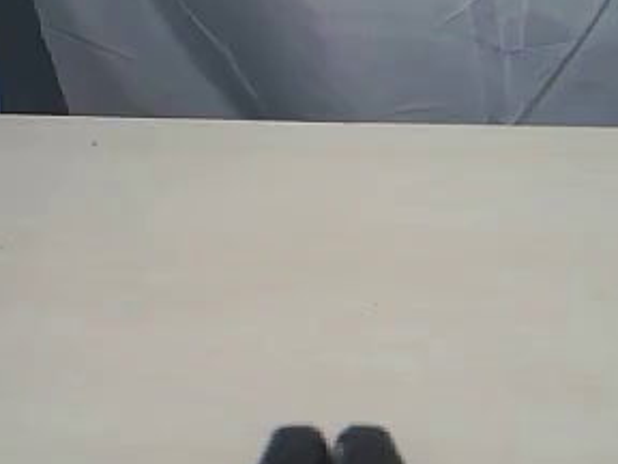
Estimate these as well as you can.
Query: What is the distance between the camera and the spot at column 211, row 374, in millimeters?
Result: It's roughly 445 mm from the lens.
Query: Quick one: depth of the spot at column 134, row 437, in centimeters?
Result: I'd estimate 41.0 cm.
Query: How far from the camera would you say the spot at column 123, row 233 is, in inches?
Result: Maybe 21.4 in.
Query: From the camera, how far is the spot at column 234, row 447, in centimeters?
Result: Roughly 40.6 cm.
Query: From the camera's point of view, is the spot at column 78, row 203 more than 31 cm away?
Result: Yep.
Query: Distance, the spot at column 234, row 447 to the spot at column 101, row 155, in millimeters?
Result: About 270 mm, straight-line.
